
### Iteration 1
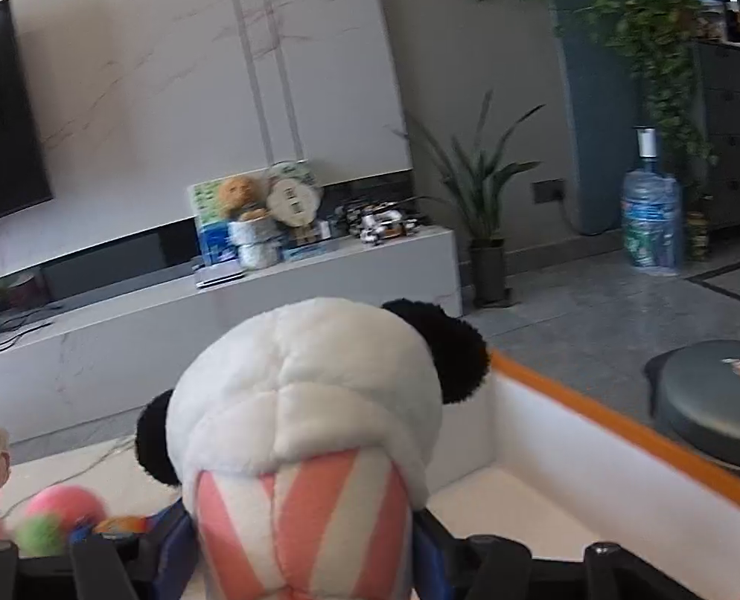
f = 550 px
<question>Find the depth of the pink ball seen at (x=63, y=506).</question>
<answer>40.1 centimetres</answer>
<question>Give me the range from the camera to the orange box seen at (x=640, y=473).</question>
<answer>32.2 centimetres</answer>
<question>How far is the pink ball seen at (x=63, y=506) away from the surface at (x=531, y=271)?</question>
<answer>206.2 centimetres</answer>
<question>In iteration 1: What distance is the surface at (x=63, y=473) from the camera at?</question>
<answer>56.2 centimetres</answer>

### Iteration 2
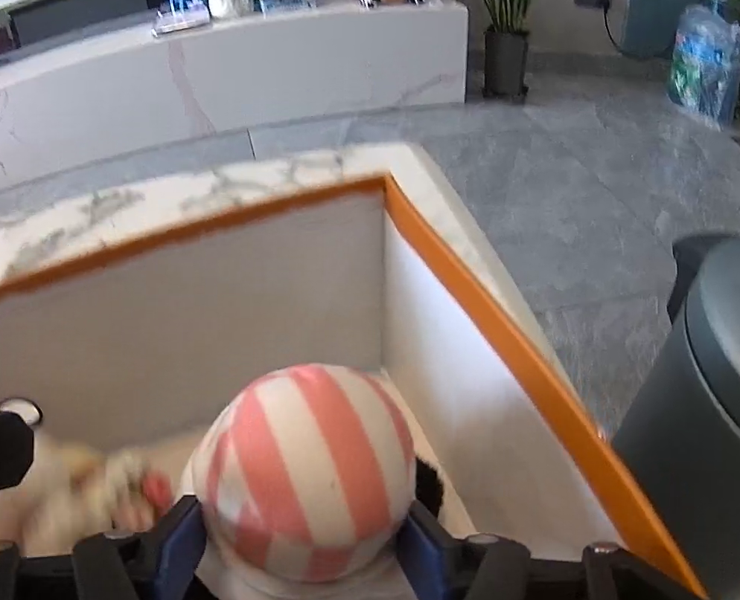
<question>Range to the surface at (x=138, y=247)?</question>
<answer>19.0 centimetres</answer>

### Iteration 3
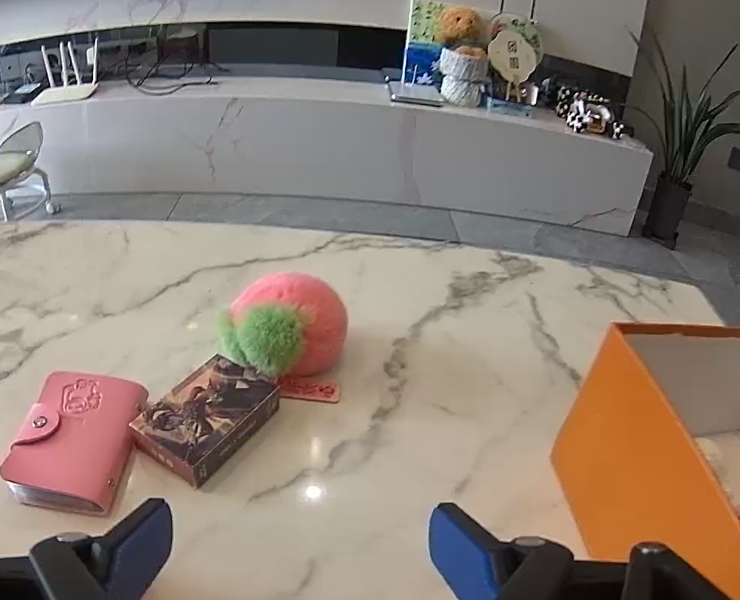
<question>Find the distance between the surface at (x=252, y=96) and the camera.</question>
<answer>143.4 centimetres</answer>
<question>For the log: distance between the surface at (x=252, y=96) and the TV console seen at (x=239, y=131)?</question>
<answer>11.1 centimetres</answer>
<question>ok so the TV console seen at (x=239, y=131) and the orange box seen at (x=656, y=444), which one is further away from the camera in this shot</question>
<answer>The TV console</answer>
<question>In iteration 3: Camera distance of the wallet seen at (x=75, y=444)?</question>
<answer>30.2 centimetres</answer>
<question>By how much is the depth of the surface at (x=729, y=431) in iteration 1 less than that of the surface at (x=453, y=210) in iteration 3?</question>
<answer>115.4 centimetres</answer>
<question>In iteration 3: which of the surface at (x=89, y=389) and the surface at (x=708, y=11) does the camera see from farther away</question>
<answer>The surface at (x=708, y=11)</answer>
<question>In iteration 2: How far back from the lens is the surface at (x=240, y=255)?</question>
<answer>21.1 centimetres</answer>
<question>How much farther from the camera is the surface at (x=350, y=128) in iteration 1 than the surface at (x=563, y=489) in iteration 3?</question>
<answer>151.8 centimetres</answer>
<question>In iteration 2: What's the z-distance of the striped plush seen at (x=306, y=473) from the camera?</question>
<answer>10.2 centimetres</answer>
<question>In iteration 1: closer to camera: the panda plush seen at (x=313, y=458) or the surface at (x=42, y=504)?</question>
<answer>The panda plush seen at (x=313, y=458)</answer>
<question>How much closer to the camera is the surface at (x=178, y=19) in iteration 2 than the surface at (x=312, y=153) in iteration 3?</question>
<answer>22.6 centimetres</answer>
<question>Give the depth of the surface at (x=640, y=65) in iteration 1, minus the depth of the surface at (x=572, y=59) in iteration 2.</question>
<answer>30.8 centimetres</answer>
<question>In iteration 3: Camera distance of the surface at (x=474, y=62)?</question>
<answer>148.2 centimetres</answer>
